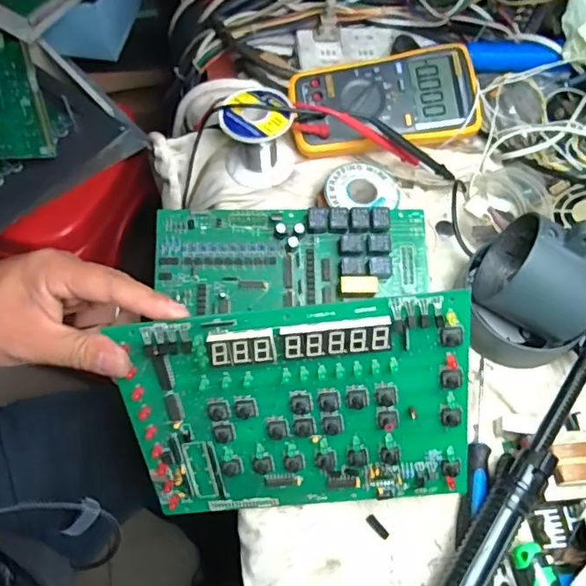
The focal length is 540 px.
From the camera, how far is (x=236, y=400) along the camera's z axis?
0.348 metres

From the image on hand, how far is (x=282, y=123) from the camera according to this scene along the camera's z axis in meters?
0.478

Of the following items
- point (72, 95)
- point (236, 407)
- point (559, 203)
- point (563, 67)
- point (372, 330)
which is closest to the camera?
point (372, 330)

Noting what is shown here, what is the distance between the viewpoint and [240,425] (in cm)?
36.0

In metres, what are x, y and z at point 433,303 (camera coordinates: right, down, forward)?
(0.080, 0.006, 0.310)

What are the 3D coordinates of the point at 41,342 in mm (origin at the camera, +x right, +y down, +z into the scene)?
(-146, 29, 314)

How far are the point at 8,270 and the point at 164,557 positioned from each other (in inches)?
30.07

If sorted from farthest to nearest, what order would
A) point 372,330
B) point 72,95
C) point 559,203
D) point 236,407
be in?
point 72,95
point 559,203
point 236,407
point 372,330

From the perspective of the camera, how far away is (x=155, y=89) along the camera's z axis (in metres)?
0.907

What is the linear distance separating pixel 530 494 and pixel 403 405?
0.115 m

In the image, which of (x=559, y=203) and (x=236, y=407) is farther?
(x=559, y=203)

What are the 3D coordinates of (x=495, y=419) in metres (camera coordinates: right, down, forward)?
(0.164, 0.103, 0.440)

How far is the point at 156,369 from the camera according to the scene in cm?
33.6

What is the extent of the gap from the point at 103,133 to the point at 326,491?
0.556m

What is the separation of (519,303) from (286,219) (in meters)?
0.198

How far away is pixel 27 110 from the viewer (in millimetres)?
668

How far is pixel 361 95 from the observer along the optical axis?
1.713ft

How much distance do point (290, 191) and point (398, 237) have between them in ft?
0.383

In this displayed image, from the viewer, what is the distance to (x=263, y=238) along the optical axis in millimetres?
460

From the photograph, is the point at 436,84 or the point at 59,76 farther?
the point at 59,76

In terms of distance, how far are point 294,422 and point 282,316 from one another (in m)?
0.079

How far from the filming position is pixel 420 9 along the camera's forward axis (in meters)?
0.609

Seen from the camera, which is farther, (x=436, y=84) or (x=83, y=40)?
(x=83, y=40)
